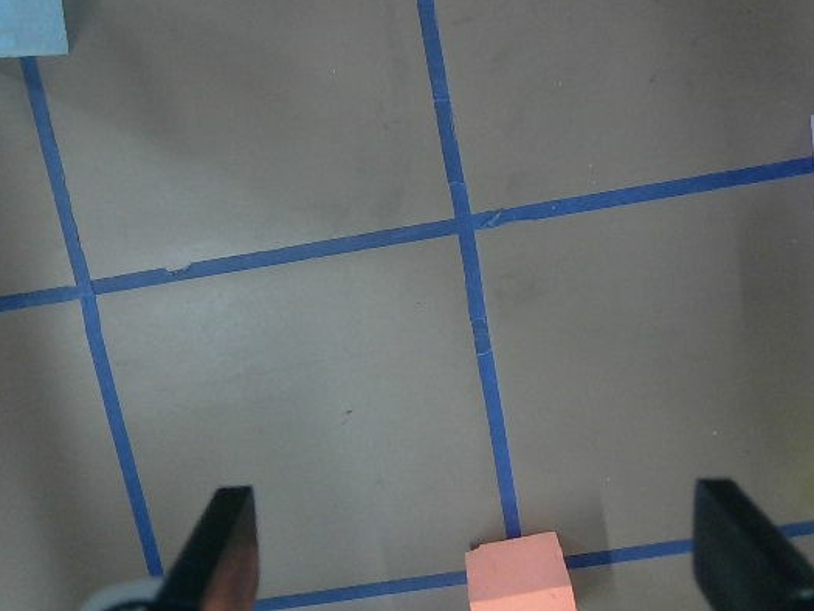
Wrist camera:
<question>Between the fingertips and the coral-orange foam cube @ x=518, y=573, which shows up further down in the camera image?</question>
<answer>the coral-orange foam cube @ x=518, y=573</answer>
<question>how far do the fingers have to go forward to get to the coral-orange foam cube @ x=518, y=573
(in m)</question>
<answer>0.261 metres</answer>
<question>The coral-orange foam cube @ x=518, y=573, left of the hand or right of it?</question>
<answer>right</answer>
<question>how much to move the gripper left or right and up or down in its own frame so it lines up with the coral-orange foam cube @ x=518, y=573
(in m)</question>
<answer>0.049 metres right, 0.176 metres down</answer>
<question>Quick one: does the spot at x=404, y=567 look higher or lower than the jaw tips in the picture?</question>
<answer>lower</answer>
